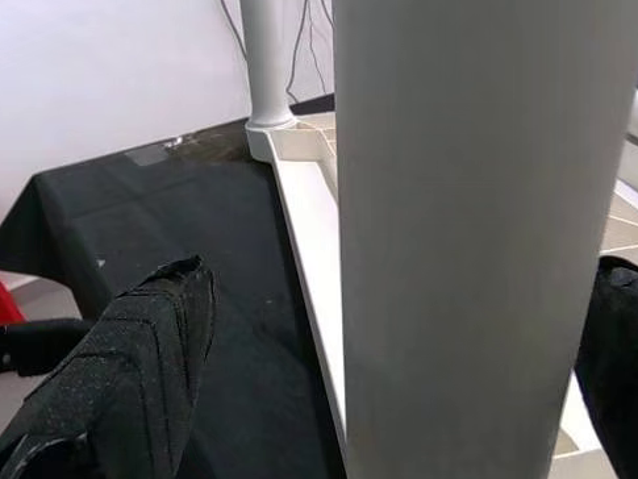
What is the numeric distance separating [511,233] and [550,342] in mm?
21

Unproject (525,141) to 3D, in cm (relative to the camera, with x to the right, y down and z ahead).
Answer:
(2.4, -1.1, 6.0)

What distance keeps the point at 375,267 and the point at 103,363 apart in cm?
3.8

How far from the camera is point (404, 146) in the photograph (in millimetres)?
64

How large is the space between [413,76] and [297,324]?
267 mm

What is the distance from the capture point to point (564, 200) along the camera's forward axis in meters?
0.064

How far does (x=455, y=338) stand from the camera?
74mm

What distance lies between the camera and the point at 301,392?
0.275 meters

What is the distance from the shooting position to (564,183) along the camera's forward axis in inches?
2.49

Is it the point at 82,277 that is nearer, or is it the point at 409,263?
the point at 409,263

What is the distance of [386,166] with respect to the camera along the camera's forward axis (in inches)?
2.65

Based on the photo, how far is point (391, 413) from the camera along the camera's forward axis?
0.085 m

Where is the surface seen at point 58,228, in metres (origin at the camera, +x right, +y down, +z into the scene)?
(-0.259, -0.011, 0.537)

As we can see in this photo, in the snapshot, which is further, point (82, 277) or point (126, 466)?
point (82, 277)

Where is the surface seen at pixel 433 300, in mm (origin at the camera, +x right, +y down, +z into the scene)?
(15, 8, 72)

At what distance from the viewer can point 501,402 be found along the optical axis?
79 mm

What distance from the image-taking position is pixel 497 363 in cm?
7.5

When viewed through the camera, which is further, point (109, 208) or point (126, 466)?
point (109, 208)

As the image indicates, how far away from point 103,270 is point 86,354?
1.276ft

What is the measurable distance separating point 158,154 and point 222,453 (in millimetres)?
471
